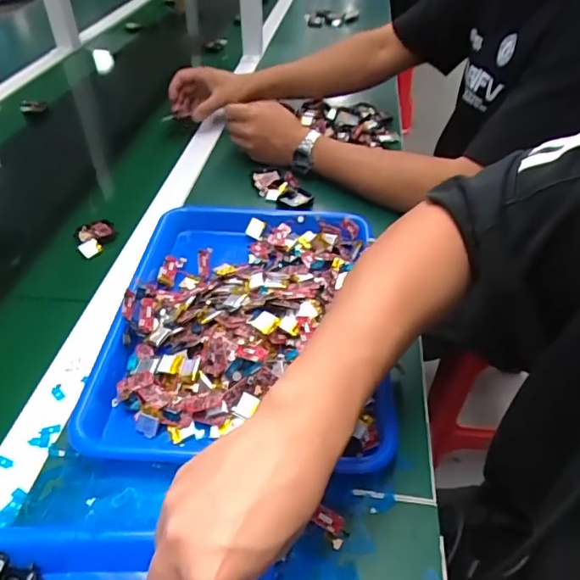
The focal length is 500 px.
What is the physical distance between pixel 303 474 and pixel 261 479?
23 millimetres

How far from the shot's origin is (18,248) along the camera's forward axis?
1.166 m

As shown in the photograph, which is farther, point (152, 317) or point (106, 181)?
point (106, 181)

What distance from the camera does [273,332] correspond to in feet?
1.409

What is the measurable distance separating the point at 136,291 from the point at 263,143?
309 mm

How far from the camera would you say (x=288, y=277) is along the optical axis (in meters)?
0.511

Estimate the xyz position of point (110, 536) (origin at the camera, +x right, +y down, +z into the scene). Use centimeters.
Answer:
(-11.5, 15.8, 31.9)

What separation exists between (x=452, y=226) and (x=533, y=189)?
0.058 meters

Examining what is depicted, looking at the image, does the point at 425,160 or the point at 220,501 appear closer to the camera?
the point at 220,501

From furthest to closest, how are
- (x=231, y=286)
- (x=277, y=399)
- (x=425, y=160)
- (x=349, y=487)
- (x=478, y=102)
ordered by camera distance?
1. (x=478, y=102)
2. (x=425, y=160)
3. (x=231, y=286)
4. (x=349, y=487)
5. (x=277, y=399)

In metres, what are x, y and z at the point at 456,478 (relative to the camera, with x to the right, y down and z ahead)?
(0.392, 0.444, 1.169)

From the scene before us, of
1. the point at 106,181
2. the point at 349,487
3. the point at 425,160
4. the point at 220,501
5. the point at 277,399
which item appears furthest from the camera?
the point at 106,181

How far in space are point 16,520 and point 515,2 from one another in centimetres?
81.5

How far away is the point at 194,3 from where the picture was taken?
1886 millimetres

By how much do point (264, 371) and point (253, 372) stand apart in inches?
0.53

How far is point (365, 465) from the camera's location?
0.359 m

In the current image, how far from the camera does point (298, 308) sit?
1.497ft

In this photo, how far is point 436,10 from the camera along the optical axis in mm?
766

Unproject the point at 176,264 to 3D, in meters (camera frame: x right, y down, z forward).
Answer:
(-0.123, -0.028, 0.540)

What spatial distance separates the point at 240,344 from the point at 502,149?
15.96 inches

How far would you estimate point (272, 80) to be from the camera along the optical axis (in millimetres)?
787

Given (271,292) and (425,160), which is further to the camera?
(425,160)

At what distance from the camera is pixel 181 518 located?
0.254m
